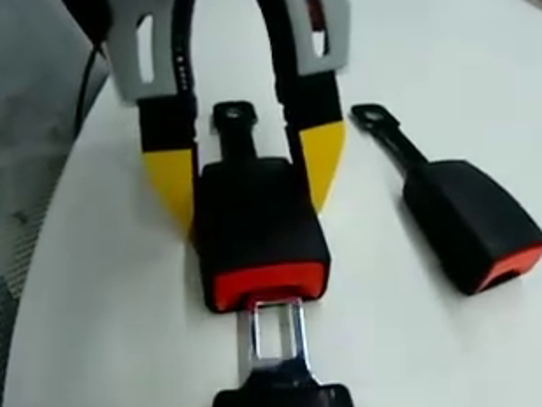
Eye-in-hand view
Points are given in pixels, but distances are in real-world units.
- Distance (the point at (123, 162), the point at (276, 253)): 133 mm
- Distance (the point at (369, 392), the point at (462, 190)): 109 mm
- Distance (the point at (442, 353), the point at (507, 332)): 41 mm
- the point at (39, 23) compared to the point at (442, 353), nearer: the point at (442, 353)
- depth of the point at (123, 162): 219 mm
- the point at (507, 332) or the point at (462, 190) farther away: the point at (462, 190)
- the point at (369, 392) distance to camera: 128 mm
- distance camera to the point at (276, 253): 135 mm
